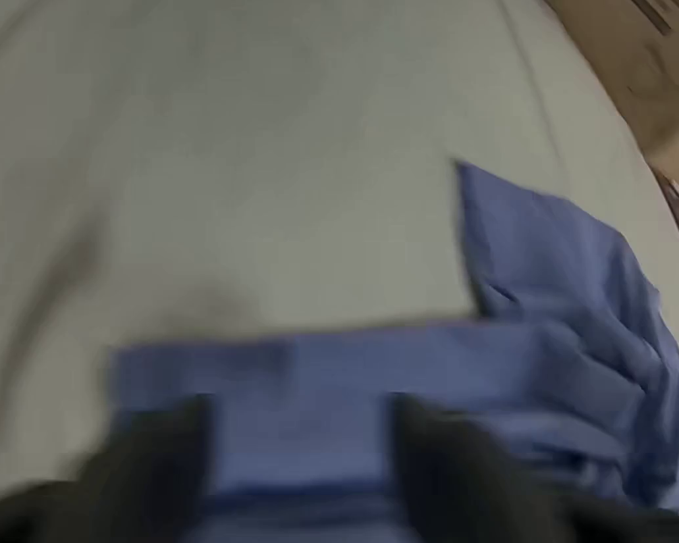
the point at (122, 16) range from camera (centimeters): 19.0
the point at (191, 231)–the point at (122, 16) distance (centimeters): 18.0
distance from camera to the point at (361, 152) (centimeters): 22.6
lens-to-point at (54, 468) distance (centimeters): 10.6
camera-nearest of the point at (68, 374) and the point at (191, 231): point at (68, 374)
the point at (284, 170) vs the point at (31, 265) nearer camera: point at (31, 265)
